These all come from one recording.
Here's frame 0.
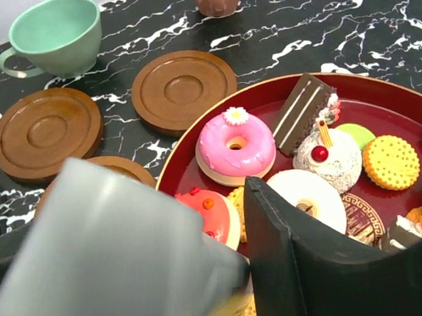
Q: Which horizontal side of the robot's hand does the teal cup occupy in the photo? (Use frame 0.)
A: left
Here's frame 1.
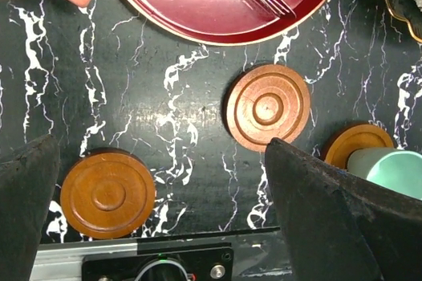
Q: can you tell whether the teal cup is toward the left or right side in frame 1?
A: right
